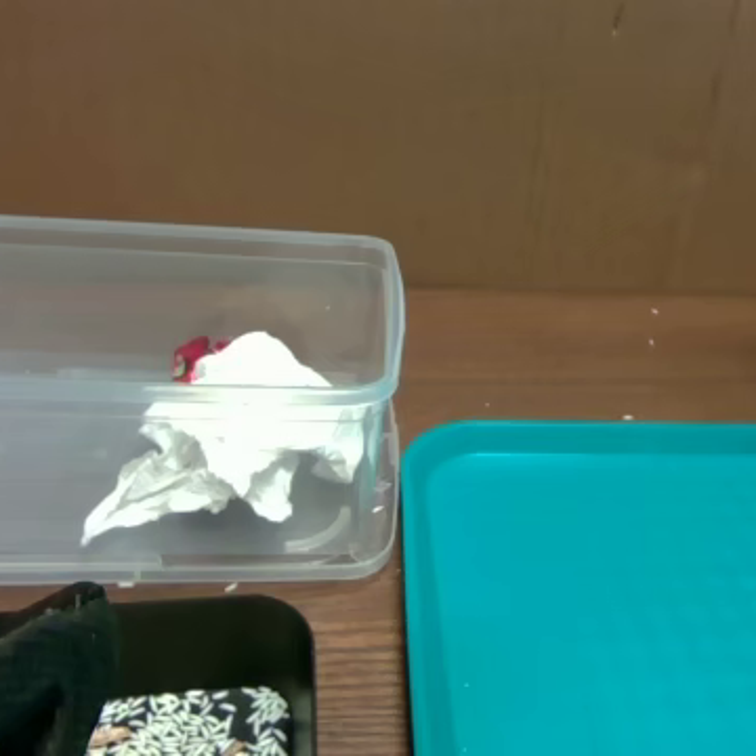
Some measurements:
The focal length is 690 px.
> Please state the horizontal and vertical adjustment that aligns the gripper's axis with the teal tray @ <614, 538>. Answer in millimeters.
87mm right, 156mm down
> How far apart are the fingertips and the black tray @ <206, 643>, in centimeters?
19.3cm
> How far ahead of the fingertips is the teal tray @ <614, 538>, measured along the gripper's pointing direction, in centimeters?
21.0cm
